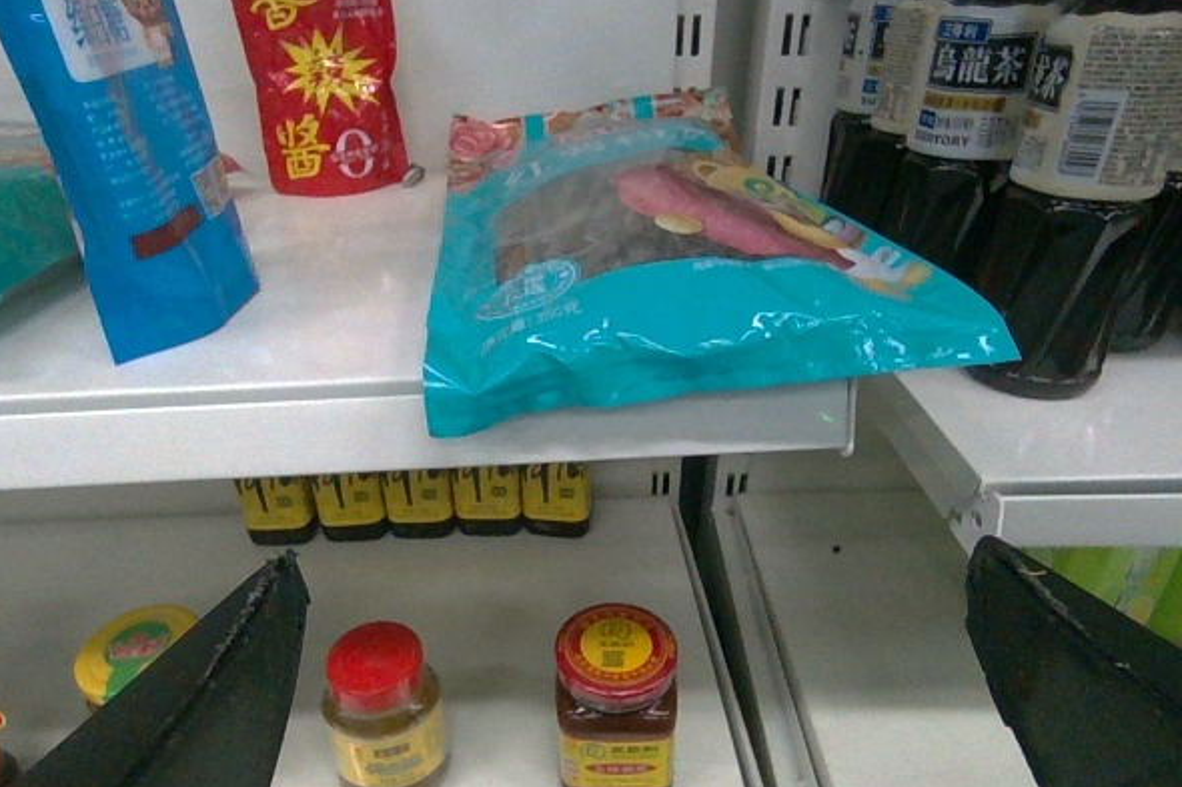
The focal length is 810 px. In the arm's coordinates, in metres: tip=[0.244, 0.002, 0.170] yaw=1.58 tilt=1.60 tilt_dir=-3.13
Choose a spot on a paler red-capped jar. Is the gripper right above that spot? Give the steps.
Paler red-capped jar: pixel (379, 709)
Spot straight below the gripper: below the picture
Gap right in the picture ≈ -0.111 m
Gap up in the picture ≈ 0.232 m
Picture right, in the arm's axes = (cos(yaw), sin(yaw)) = (cos(1.58), sin(1.58)) = (-0.009, 1.000)
Picture up, in the arm's axes = (-sin(yaw), cos(yaw)) = (-1.000, -0.009)
Move = gap right × picture right + gap up × picture up = -0.111 × (-0.009, 1.000) + 0.232 × (-1.000, -0.009) = (-0.231, -0.113) m
Target = tip + move = (0.244, 0.002) + (-0.231, -0.113) = (0.013, -0.111) m
Distance to move = √((-0.231)² + (-0.113)²) = 0.257 m
Lined up (within 0.02 m)? 0.257 ≥ 0.02, so no
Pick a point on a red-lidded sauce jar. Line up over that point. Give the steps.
Red-lidded sauce jar: pixel (618, 701)
Spot straight below the gripper: below the picture
Gap right in the picture ≈ 0.020 m
Gap up in the picture ≈ 0.230 m
Picture right, in the arm's axes = (cos(yaw), sin(yaw)) = (cos(1.58), sin(1.58)) = (-0.009, 1.000)
Picture up, in the arm's axes = (-sin(yaw), cos(yaw)) = (-1.000, -0.009)
Move = gap right × picture right + gap up × picture up = 0.020 × (-0.009, 1.000) + 0.230 × (-1.000, -0.009) = (-0.230, 0.018) m
Target = tip + move = (0.244, 0.002) + (-0.230, 0.018) = (0.014, 0.020) m
Distance to move = √((-0.230)² + 0.018²) = 0.231 m
Lined up already (within 0.02 m)? 0.231 ≥ 0.02, so no
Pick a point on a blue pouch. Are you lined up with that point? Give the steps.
Blue pouch: pixel (113, 113)
Spot straight below the gripper: below the picture
Gap right in the picture ≈ -0.171 m
Gap up in the picture ≈ 0.234 m
Picture right, in the arm's axes = (cos(yaw), sin(yaw)) = (cos(1.58), sin(1.58)) = (-0.009, 1.000)
Picture up, in the arm's axes = (-sin(yaw), cos(yaw)) = (-1.000, -0.009)
Move = gap right × picture right + gap up × picture up = -0.171 × (-0.009, 1.000) + 0.234 × (-1.000, -0.009) = (-0.232, -0.173) m
Target = tip + move = (0.244, 0.002) + (-0.232, -0.173) = (0.012, -0.171) m
Distance to move = √((-0.232)² + (-0.173)²) = 0.289 m
Lined up (within 0.02 m)? 0.289 ≥ 0.02, so no
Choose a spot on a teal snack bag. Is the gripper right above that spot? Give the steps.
Teal snack bag: pixel (680, 279)
Spot straight below the gripper: below the picture
Gap right in the picture ≈ 0.035 m
Gap up in the picture ≈ 0.203 m
Picture right, in the arm's axes = (cos(yaw), sin(yaw)) = (cos(1.58), sin(1.58)) = (-0.009, 1.000)
Picture up, in the arm's axes = (-sin(yaw), cos(yaw)) = (-1.000, -0.009)
Move = gap right × picture right + gap up × picture up = 0.035 × (-0.009, 1.000) + 0.203 × (-1.000, -0.009) = (-0.203, 0.033) m
Target = tip + move = (0.244, 0.002) + (-0.203, 0.033) = (0.041, 0.035) m
Distance to move = √((-0.203)² + 0.033²) = 0.206 m
Lined up (within 0.02 m)? 0.206 ≥ 0.02, so no
